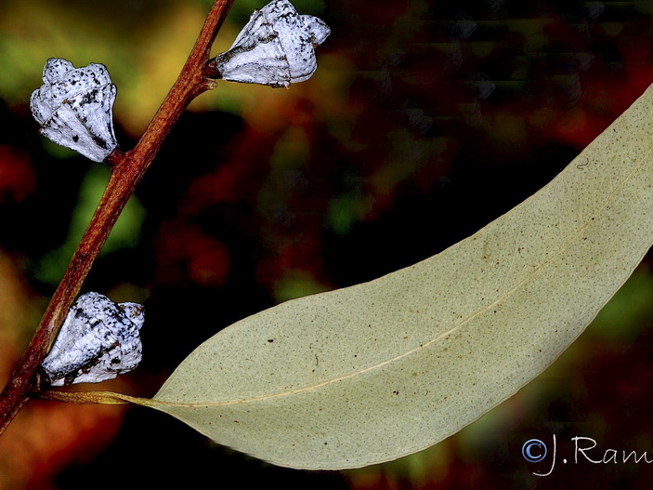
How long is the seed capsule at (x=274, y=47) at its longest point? 2.0 cm
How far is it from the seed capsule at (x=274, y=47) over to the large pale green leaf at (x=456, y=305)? 5.6 cm
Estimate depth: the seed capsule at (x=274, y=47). 15.7 cm
